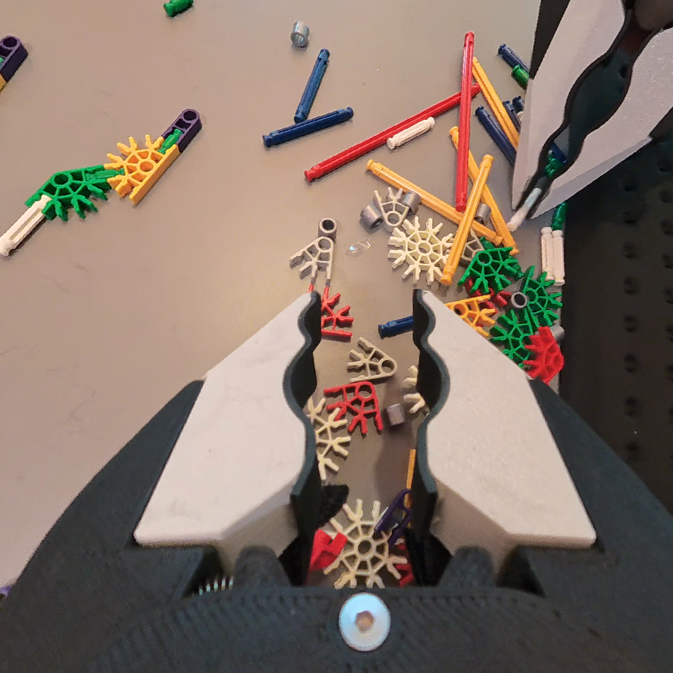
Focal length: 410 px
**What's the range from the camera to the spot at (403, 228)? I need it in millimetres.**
The spot at (403, 228) sits about 224 millimetres away.

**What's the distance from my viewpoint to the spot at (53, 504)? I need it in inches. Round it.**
Approximately 7 inches.

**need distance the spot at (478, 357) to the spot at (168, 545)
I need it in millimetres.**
That's roughly 74 millimetres.

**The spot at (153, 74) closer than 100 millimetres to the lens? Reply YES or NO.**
NO

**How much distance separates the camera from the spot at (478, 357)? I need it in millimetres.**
Its depth is about 98 millimetres.

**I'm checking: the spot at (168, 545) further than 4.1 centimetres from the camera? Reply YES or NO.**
YES

